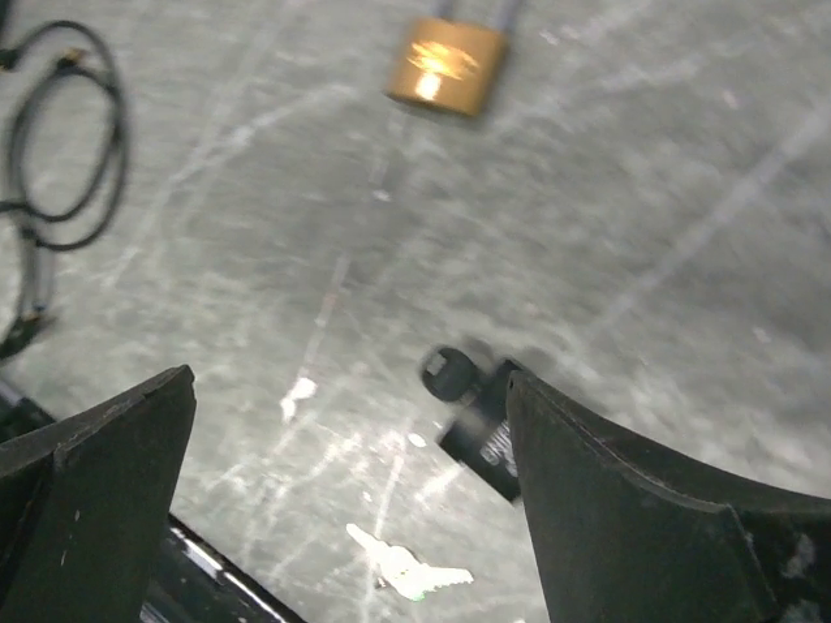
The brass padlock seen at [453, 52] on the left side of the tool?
no
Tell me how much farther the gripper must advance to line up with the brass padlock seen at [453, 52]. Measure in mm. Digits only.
220
